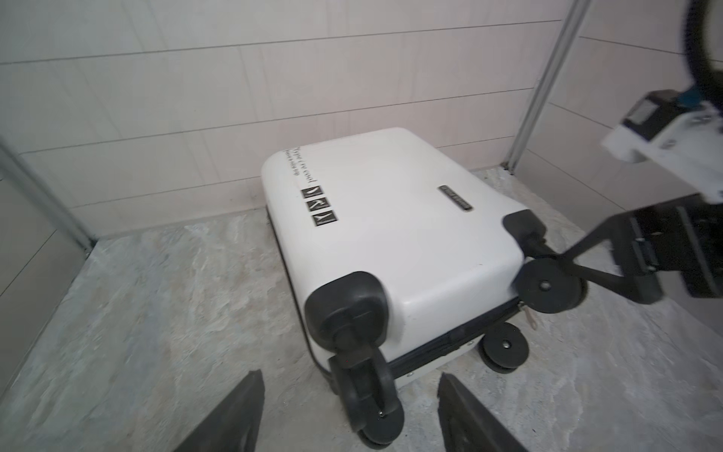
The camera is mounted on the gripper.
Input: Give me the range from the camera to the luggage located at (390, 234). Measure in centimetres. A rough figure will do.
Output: 27 cm from the camera.
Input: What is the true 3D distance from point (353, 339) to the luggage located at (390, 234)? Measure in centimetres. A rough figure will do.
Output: Straight line: 11 cm.
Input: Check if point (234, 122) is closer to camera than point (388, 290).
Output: no
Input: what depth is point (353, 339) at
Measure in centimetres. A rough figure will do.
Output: Its depth is about 22 cm.
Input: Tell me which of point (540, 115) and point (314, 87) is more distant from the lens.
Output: Point (540, 115), by depth.
